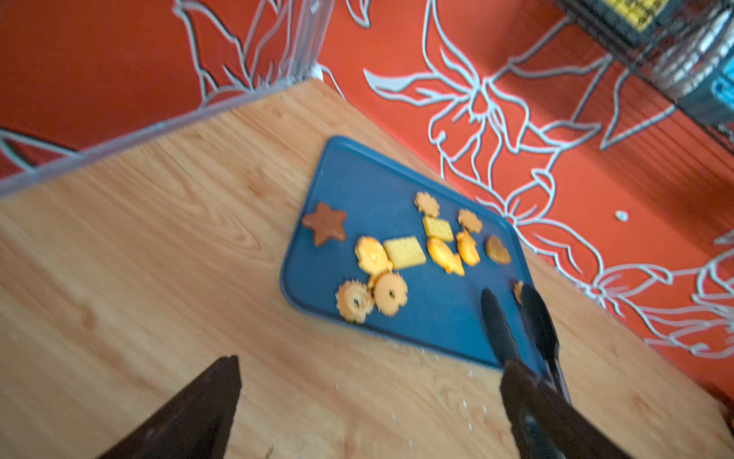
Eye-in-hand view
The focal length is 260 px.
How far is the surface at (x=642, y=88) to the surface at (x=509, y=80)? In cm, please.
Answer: 17.1
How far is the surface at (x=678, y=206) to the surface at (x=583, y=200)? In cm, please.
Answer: 12.3
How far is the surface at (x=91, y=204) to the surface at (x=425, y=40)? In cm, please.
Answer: 47.2
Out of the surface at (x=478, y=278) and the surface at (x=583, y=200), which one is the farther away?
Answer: surface at (x=583, y=200)
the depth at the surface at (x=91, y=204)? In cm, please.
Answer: 22.0
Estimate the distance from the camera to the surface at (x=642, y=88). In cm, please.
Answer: 35.3
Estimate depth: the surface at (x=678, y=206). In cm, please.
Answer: 40.5
